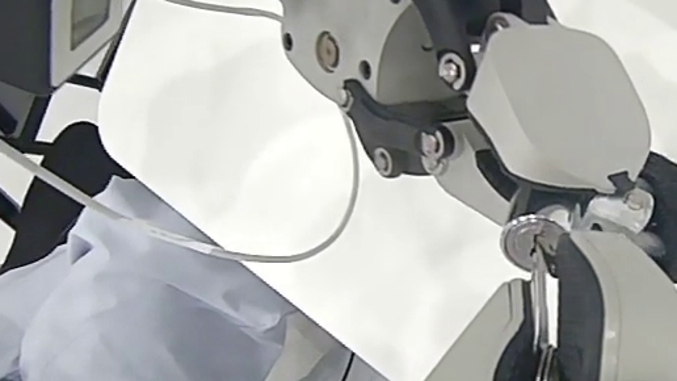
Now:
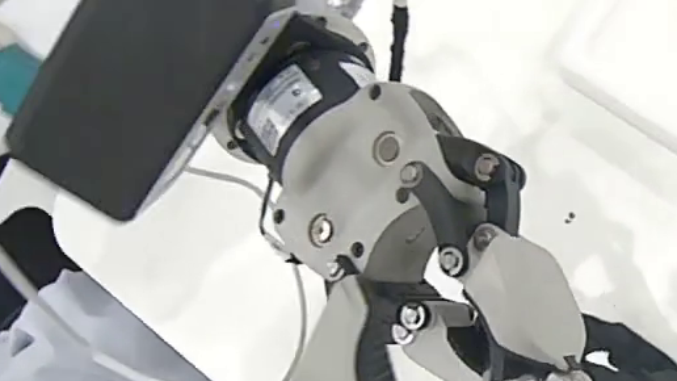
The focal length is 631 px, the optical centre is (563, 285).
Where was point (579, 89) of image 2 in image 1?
out of view
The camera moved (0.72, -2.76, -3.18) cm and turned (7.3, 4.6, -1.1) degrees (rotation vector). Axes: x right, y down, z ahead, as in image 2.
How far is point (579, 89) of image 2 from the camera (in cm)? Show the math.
Match in image 1: out of view, so can't triangulate
Estimated depth: about 48.6 cm
